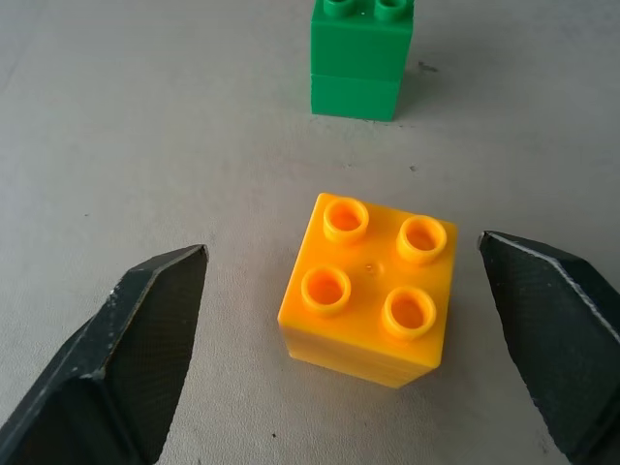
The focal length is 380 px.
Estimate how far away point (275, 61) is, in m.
0.17
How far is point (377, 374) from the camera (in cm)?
9.8
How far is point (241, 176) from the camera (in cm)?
14.1
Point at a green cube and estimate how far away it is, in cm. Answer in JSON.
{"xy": [359, 57], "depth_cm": 13.1}
